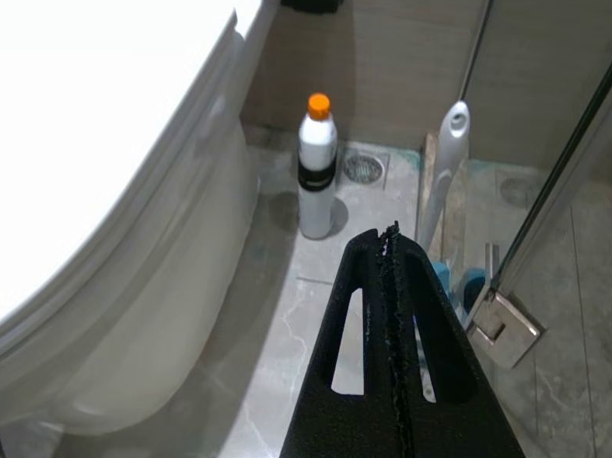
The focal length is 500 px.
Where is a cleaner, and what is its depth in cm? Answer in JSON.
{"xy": [319, 133], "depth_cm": 70.2}
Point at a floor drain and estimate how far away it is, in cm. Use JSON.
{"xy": [364, 168], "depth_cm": 94.6}
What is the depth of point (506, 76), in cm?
80.2
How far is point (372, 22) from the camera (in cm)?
79.6
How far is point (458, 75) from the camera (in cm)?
83.9
